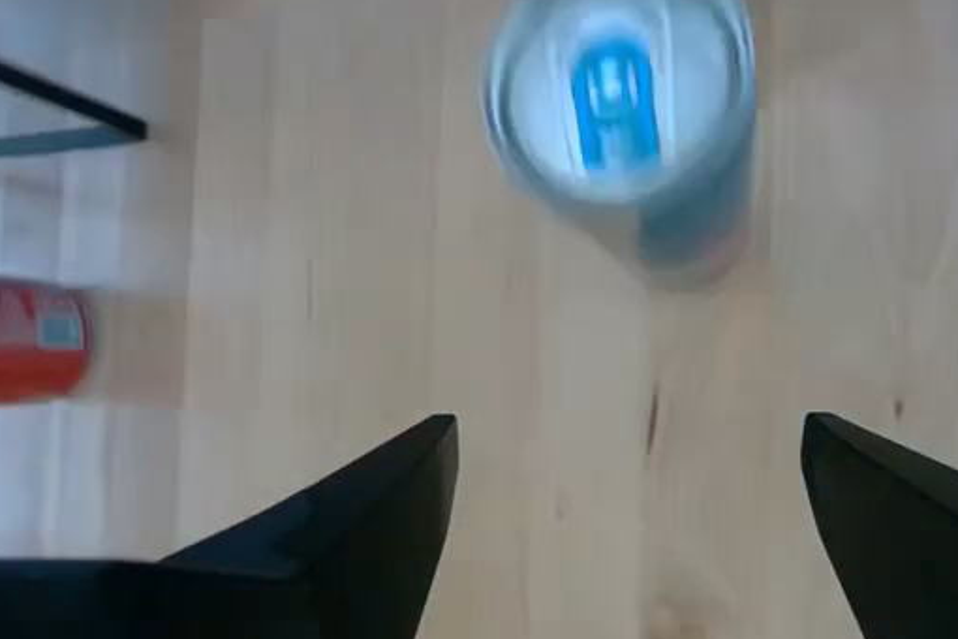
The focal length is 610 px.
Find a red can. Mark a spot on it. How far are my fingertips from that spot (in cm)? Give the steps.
Where the fingertips would meet: pixel (621, 440), depth: about 11.0 cm
Red can: pixel (23, 318), depth: about 28.6 cm
Ahead = object depth - fingertip depth = 28.6 - 11.0 = 17.6 cm
Right of the fingertips: about -26.7 cm
Down from the fingertips: about -2.6 cm
Straight-line distance = sqrt(ahead^2 + right^2 + down^2) = sqrt(17.6^2 + (-26.7)^2 + (-2.6)^2) = 32.1 cm
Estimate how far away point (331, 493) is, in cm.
7.4
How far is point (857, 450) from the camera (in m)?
0.088
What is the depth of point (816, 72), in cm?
22.6
